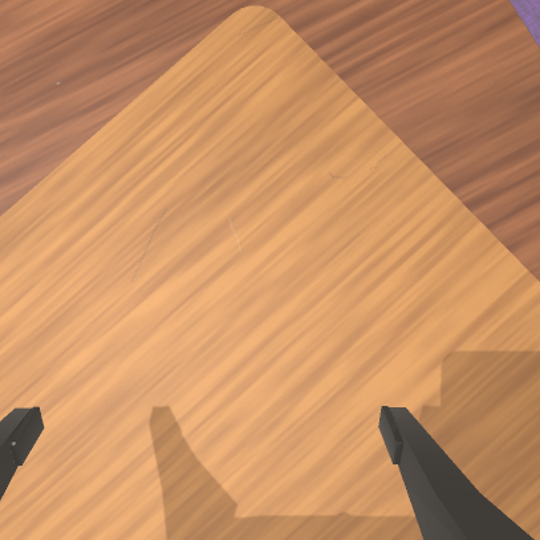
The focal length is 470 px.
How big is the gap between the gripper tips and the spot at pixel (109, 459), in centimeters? From the fingertips, the distance to the spot at pixel (109, 459) comes to 8.3 cm.
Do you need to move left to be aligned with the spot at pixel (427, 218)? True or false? false
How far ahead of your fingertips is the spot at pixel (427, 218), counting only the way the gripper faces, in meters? The forward offset of the spot at pixel (427, 218) from the gripper's fingertips along the gripper's axis is 0.087 m.
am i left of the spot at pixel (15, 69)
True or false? false
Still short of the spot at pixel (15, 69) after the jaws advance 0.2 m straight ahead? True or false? false
